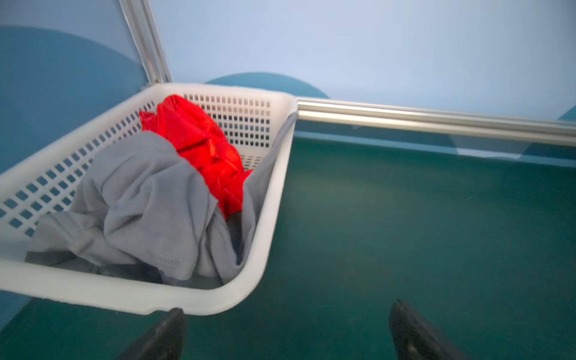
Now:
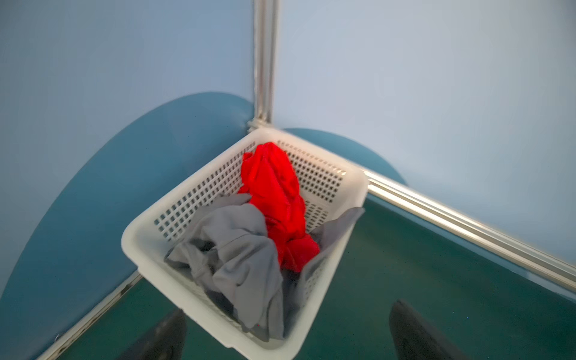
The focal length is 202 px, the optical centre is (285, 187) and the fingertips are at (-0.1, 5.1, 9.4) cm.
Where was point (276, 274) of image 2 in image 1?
[203, 192]
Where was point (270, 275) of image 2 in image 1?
[193, 193]
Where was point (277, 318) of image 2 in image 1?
[223, 248]
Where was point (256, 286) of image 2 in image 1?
[172, 208]
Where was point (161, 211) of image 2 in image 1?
[6, 194]
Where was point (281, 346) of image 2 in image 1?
[236, 276]
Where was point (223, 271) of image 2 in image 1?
[113, 211]
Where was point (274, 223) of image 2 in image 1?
[200, 166]
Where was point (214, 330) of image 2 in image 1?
[118, 302]
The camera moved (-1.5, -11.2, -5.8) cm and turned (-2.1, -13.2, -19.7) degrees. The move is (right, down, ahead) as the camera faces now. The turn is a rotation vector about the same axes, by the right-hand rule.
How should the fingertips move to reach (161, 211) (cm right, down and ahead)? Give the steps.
Match in image 1: (6, 194)
Lens distortion: small
Without the rotation = (6, 194) rotated by (2.1, 13.2, 19.7) degrees = (119, 119)
Disparity in y = 119 - 211 = -92 px
Pixels from centre = 119 - 187 = -68 px
Depth = (focal length * move down - pixels from centre * move ahead) / disparity = (202 * (-11.2) - (-68) * (-5.8)) / (-92) = (-2262.4 - 394.4) / (-92) = -2656.8 / (-92) = 28.9 cm
Right of the camera ~ -17.8 cm
Down from the camera ~ 3.2 cm
From the fingertips = (right, down, depth) - fingertips = (-17.8, 3.2, 28.9) - (-0.1, 5.1, 9.4) = (-17.7, -1.9, 19.5) cm
If I closed now, would that point be between the fingertips? no
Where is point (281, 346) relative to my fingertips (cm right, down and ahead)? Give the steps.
Match in image 1: (236, 276)
Lens distortion: small
Without the rotation = (236, 276) rotated by (2.1, 13.2, 19.7) degrees = (259, 251)
Disparity in y = 251 - 346 = -95 px
Pixels from centre = 251 - 187 = 64 px
Depth = (focal length * move down - pixels from centre * move ahead) / disparity = (202 * (-11.2) - 64 * (-5.8)) / (-95) = (-2262.4 - (-371.2)) / (-95) = -1891.2 / (-95) = 19.9 cm
Right of the camera ~ -0.4 cm
Down from the camera ~ 14.6 cm
From the fingertips = (right, down, depth) - fingertips = (-0.4, 14.6, 19.9) - (-0.1, 5.1, 9.4) = (-0.3, 9.5, 10.5) cm
If I closed now, would that point be between the fingertips? no
